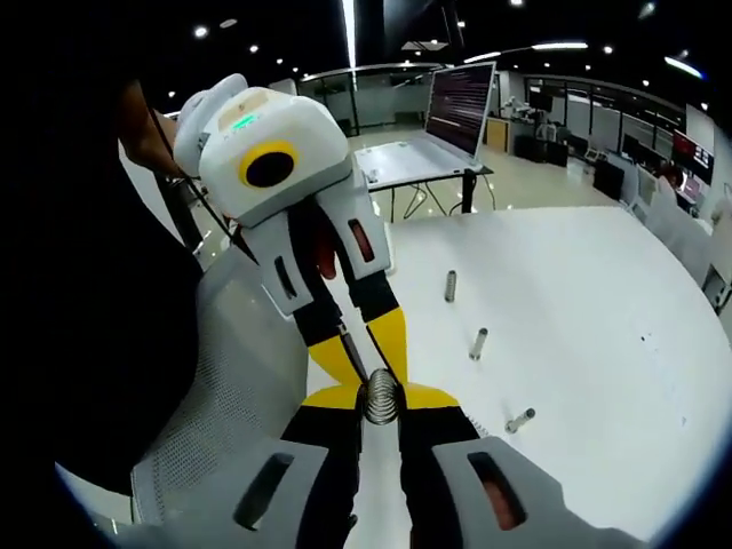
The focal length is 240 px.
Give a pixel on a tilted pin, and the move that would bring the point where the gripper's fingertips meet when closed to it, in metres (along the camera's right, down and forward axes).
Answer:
[520, 420], offset (0.146, 0.084, 0.060)

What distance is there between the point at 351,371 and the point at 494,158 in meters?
4.864

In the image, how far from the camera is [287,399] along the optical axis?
0.270 metres

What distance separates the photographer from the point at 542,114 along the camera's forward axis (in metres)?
3.091

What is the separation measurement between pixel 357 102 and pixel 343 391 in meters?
6.335

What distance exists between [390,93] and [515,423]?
6256mm

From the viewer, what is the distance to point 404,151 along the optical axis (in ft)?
1.930

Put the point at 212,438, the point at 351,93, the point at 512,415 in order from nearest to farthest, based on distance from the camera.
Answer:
the point at 212,438 < the point at 512,415 < the point at 351,93

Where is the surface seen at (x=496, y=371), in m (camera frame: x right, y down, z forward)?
(0.159, 0.120, 0.272)

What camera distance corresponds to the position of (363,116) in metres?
4.912

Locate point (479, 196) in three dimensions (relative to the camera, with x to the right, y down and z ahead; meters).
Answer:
(1.207, -0.967, 2.499)

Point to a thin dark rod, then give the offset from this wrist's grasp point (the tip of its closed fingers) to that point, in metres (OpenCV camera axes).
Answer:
(352,353), offset (-0.017, -0.019, 0.007)

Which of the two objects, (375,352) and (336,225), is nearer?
(336,225)

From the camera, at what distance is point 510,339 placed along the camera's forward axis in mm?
304

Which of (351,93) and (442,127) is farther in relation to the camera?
(351,93)

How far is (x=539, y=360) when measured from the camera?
0.877 ft

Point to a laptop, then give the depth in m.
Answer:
[458, 109], 0.449 m

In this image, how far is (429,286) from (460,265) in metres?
0.084

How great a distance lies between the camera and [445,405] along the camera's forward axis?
0.082 metres

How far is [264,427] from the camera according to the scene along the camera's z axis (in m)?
0.220
